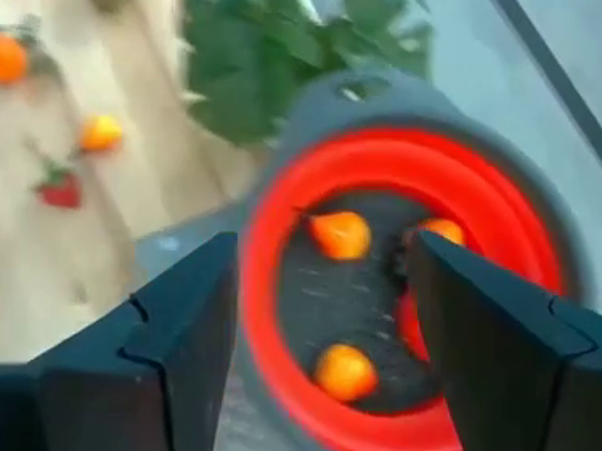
Q1. Should the gripper move down or up in the image to line up with the small orange fruit at (344, 374)?
A: down B: up
A1. A

Q2. Relative to the small orange fruit at (344, 374), is the red bowl at (411, 162) up or down in the image?
A: up B: down
A2. A

Q3. which way from the gripper is the small orange fruit at (344, 374) in the image, left or right?
A: left B: right
A3. B

Q4. To narrow the gripper's gap from the red bowl at (411, 162), is a move to the left or to the right needed?
A: right B: left
A4. A

